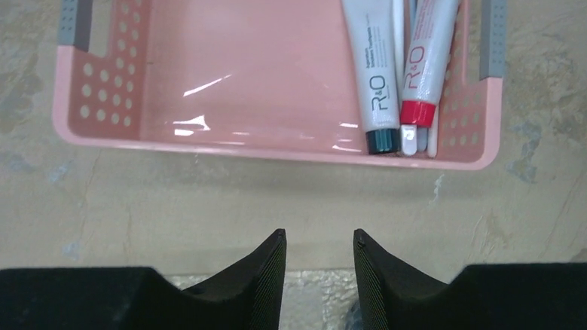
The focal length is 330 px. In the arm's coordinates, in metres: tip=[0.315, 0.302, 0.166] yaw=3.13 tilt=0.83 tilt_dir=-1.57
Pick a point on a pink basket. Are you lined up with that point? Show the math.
Pink basket: pixel (220, 77)
Where the gripper would land if lowered straight down: (321, 208)
Error right in the picture ≈ -0.091 m
Error up in the picture ≈ 0.118 m
Picture right, in the arm's axes = (cos(yaw), sin(yaw)) = (cos(3.13), sin(3.13)) = (-1.000, 0.012)
Picture up, in the arm's axes = (-sin(yaw), cos(yaw)) = (-0.012, -1.000)
Move = error right × picture right + error up × picture up = -0.091 × (-1.000, 0.012) + 0.118 × (-0.012, -1.000) = (0.090, -0.119) m
Target = tip + move = (0.315, 0.302) + (0.090, -0.119) = (0.405, 0.183) m
Length of the move = √(0.090² + (-0.119)²) = 0.149 m
Lined up (within 0.02 m)? 0.149 ≥ 0.02, so no
